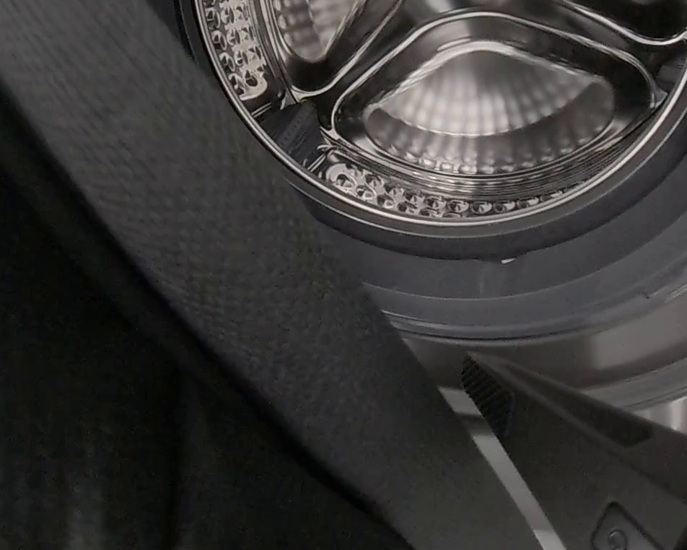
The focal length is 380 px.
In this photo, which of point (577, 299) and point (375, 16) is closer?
point (577, 299)

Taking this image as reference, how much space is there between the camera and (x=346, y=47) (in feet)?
1.304

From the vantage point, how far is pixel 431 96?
1.340 feet

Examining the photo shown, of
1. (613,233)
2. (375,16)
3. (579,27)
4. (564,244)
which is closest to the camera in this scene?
(613,233)

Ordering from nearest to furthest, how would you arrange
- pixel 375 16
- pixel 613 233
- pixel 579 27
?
1. pixel 613 233
2. pixel 579 27
3. pixel 375 16

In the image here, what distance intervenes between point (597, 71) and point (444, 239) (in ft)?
0.935

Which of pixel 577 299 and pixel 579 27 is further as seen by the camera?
pixel 579 27

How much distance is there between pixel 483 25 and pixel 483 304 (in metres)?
0.307

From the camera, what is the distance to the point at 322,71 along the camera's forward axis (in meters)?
0.435

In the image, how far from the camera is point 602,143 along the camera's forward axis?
36.7 cm

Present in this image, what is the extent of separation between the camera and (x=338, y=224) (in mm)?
267

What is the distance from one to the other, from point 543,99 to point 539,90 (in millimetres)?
11

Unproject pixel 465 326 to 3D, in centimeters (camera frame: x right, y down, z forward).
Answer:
(6.3, 2.8, 19.9)

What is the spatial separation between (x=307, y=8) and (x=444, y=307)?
1.322ft

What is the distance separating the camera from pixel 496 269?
0.206 m

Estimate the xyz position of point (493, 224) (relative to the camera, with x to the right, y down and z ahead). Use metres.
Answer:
(0.095, -0.028, 0.233)

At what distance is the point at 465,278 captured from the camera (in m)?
0.212

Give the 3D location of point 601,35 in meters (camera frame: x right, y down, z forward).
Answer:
(0.273, -0.216, 0.293)

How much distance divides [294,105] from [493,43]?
9.94 inches

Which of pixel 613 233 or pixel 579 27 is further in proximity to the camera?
pixel 579 27

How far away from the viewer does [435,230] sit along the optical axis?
25.1 centimetres

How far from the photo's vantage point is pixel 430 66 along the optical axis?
38.1 centimetres
